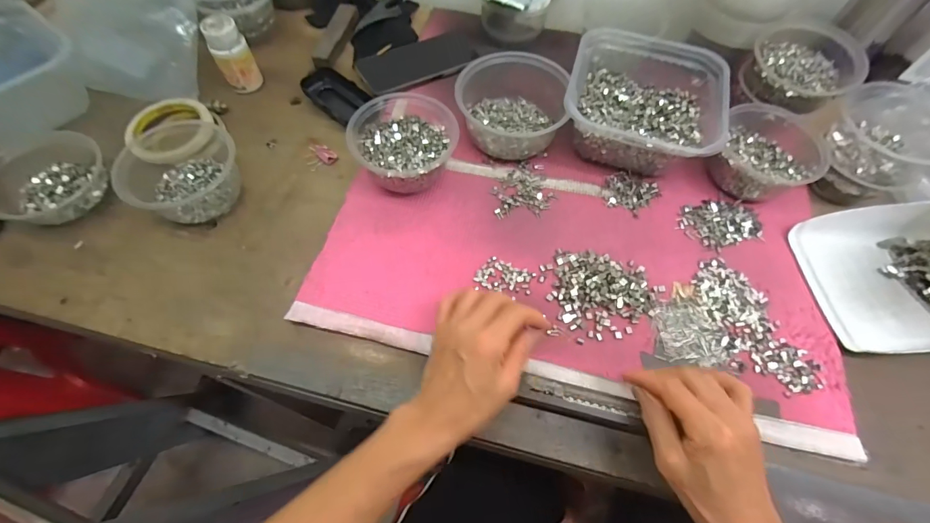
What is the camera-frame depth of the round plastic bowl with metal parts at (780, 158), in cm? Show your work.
Opposite edges: (705, 161), (829, 161)
Physical span parallel to the image plane ≈ 14.4 cm
Apparent span = 829 - 705 = 124 px
Focal length ≈ 410 px
Depth = focal length × physical span / apparent span = 410 × 14.4 / 124 = 47.6 cm
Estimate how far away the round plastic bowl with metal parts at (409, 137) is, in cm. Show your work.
Opposite edges: (346, 141), (458, 141)
Physical span parallel to the image plane ≈ 12.8 cm
Apparent span = 458 - 346 = 112 px
Depth = focal length × physical span / apparent span = 410 × 12.8 / 112 = 46.9 cm
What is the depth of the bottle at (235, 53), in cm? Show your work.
Opposite edges: (210, 15), (253, 92)
Physical span parallel to the image plane ≈ 11.4 cm
Apparent span = √((253 - 210)² + (92 - 15)²) = 88 px
Depth = focal length × physical span / apparent span = 410 × 11.4 / 88 = 53.1 cm
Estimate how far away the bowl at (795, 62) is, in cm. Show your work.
Opposite edges: (740, 68), (869, 68)
Physical span parallel to the image plane ≈ 15.2 cm
Apparent span = 869 - 740 = 129 px
Depth = focal length × physical span / apparent span = 410 × 15.2 / 129 = 48.3 cm
